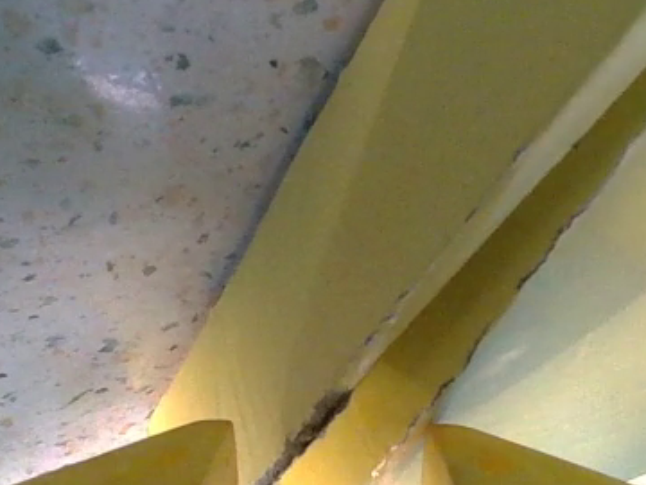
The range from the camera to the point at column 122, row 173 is 0.09 m.
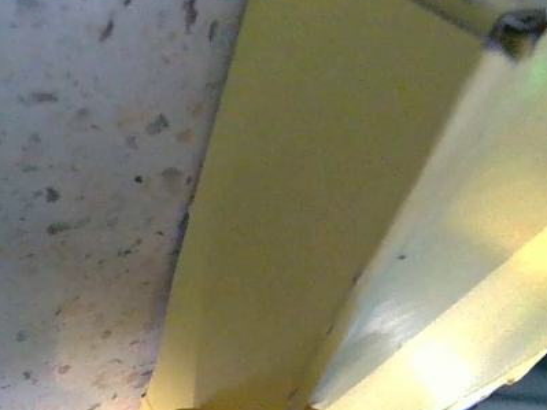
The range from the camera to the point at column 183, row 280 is 0.09 m.
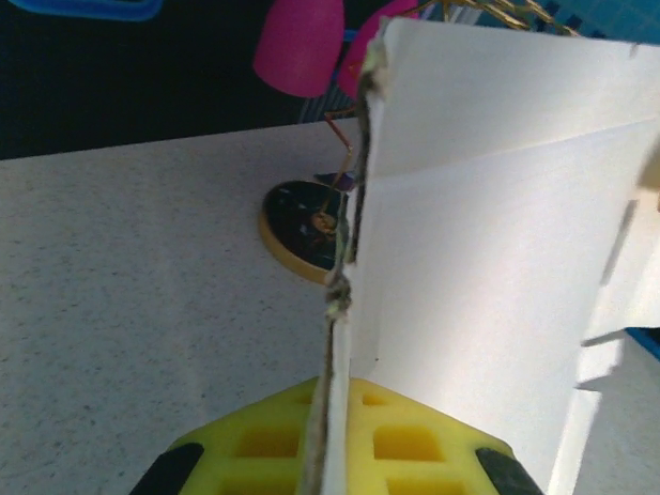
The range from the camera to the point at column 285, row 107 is 0.63 m.
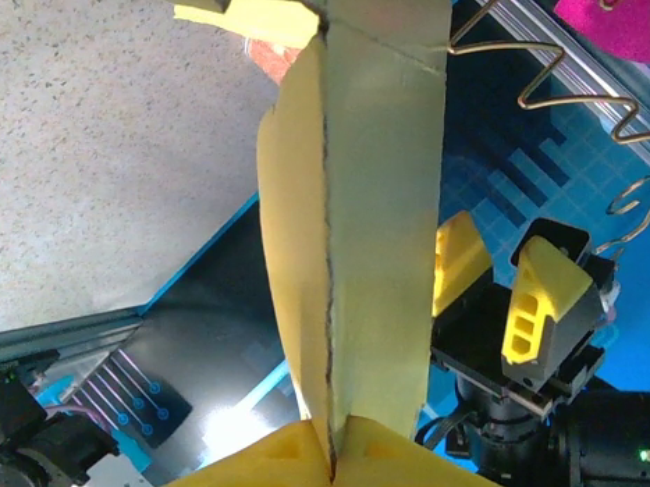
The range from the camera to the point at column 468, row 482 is 0.07 m.
